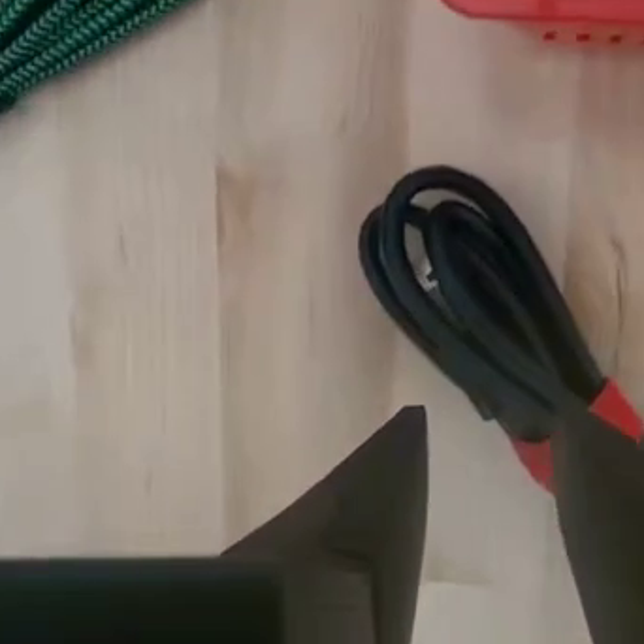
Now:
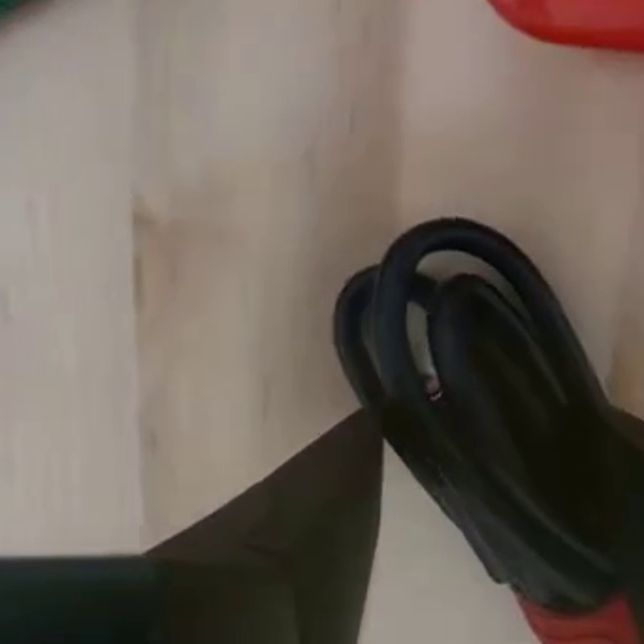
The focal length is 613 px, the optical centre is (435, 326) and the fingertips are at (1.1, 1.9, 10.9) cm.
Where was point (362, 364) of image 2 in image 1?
[379, 272]
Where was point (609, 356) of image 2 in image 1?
[564, 262]
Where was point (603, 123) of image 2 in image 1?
[547, 97]
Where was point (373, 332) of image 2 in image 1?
[384, 247]
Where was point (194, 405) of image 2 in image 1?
[260, 313]
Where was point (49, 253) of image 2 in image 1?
[158, 202]
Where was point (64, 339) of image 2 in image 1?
[167, 266]
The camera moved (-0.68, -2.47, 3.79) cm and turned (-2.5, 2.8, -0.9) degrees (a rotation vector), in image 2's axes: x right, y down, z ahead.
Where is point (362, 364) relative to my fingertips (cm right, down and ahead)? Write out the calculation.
In image 1: (379, 272)
Lens distortion: small
With the camera's turn undone = (379, 272) rotated by (2.5, -2.8, 0.9) degrees = (349, 243)
Disparity in y = 243 − 364 = -121 px
Pixels from centre = 243 − 326 = -83 px
Depth = (focal length × move down − pixels from centre × move ahead) / disparity = (613 × (-2.47) − (-83) × 3.79) / (-121) = (-1514.11 − (-314.57)) / (-121) = -1199.54 / (-121) = 9.9 cm
Right of the camera = (x − centre x) × depth / focal length = (362 − 435) × 9.9 / 613 = -1.2 cm
Down from the camera = (y − centre y) × depth / focal length = (364 − 326) × 9.9 / 613 = 0.6 cm
From the fingertips = (right, down, depth) − fingertips = (-1.2, 0.6, 9.9) − (1.1, 1.9, 10.9) = (-2.3, -1.3, -1.0) cm
Would closing now pinch that exact spot? maybe
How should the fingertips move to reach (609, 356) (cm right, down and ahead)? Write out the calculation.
In image 1: (564, 262)
Lens distortion: small
With the camera's turn undone = (564, 262) rotated by (2.5, -2.8, 0.9) degrees = (535, 237)
Disparity in y = 237 − 356 = -119 px
Pixels from centre = 237 − 326 = -89 px
Depth = (focal length × move down − pixels from centre × move ahead) / disparity = (613 × (-2.47) − (-89) × 3.79) / (-119) = (-1514.11 − (-337.31)) / (-119) = -1176.8 / (-119) = 9.9 cm
Right of the camera = (x − centre x) × depth / focal length = (609 − 435) × 9.9 / 613 = 2.8 cm
Down from the camera = (y − centre y) × depth / focal length = (356 − 326) × 9.9 / 613 = 0.5 cm
From the fingertips = (right, down, depth) − fingertips = (2.8, 0.5, 9.9) − (1.1, 1.9, 10.9) = (1.7, -1.4, -1.0) cm
Would closing now pinch that exact spot? maybe
